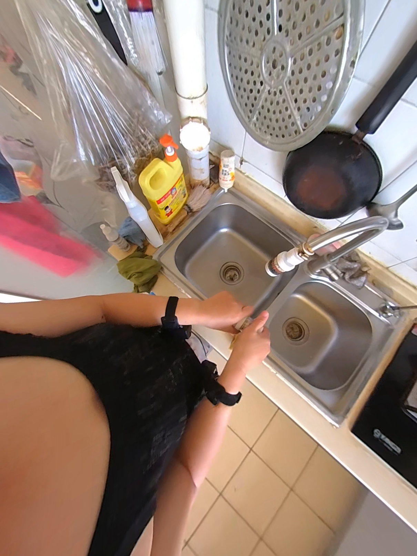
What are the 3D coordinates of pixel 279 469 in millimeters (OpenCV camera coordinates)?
(434, 1175, 1185)

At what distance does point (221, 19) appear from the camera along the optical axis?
41.1 centimetres

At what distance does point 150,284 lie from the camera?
0.652m

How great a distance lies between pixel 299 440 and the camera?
115.3 centimetres

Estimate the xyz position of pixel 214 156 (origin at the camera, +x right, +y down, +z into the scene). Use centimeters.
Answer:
(2.3, -45.5, 72.4)

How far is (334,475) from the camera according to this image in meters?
1.097

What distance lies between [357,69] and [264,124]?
19.6 cm

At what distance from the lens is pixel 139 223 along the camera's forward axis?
56.6 centimetres

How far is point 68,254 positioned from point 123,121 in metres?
0.512

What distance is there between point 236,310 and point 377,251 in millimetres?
513

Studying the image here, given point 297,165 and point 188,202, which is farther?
point 188,202

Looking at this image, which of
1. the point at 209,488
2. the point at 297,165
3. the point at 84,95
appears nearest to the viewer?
the point at 84,95

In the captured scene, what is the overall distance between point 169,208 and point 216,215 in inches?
9.77

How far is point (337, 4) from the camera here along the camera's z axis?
0.283m

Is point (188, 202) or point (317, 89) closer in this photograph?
point (317, 89)

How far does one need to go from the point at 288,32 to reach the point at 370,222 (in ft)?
1.207

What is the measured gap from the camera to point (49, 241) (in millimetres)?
646

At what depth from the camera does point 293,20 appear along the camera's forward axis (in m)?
0.328

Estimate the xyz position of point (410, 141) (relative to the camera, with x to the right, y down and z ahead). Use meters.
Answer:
(0.382, -0.257, 0.365)

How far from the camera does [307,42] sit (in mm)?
335

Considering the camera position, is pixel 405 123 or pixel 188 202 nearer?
pixel 405 123

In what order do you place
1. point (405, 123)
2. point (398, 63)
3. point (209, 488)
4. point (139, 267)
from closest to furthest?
point (398, 63) → point (405, 123) → point (139, 267) → point (209, 488)

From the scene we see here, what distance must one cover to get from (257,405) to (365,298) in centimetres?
107.1
